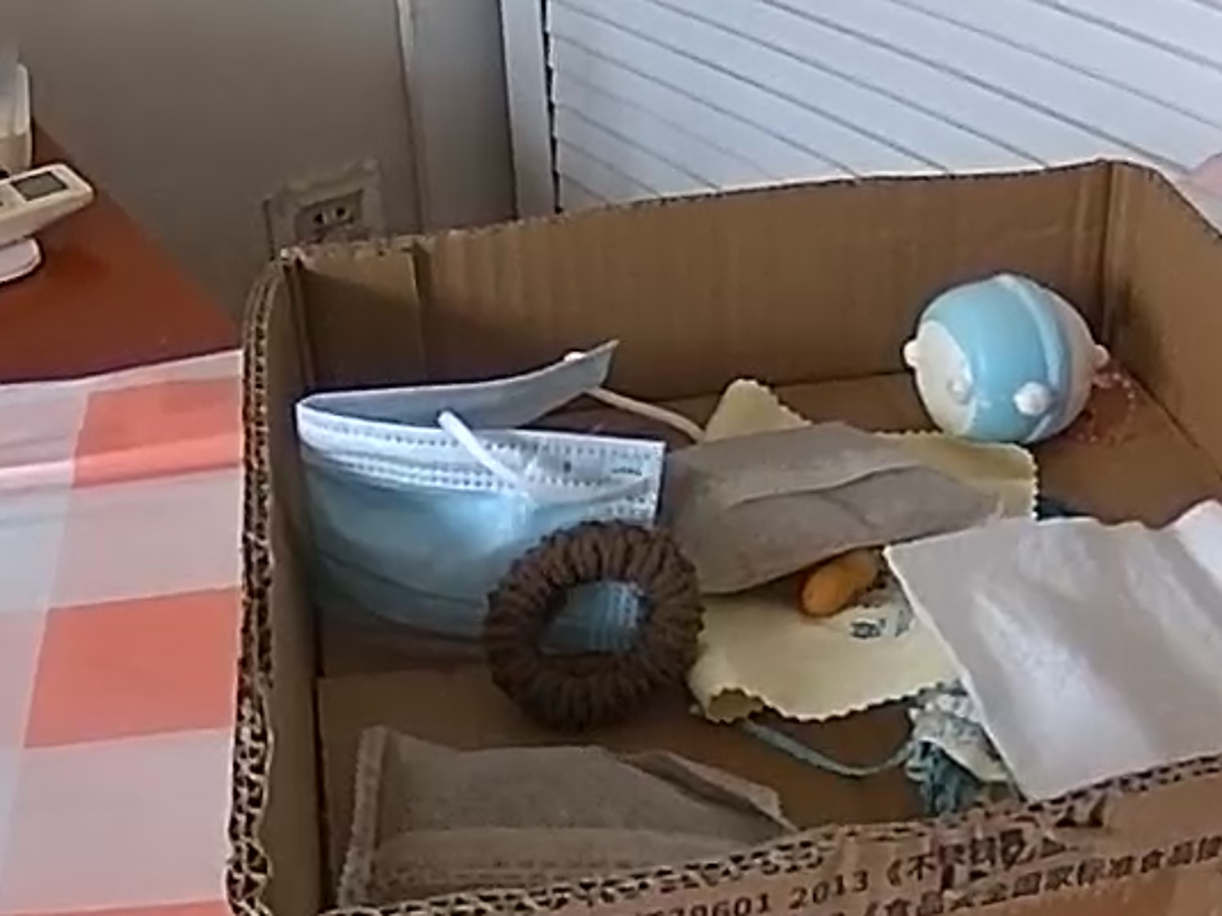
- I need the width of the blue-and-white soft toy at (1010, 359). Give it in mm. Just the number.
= 49
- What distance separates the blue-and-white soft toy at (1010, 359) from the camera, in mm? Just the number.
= 423
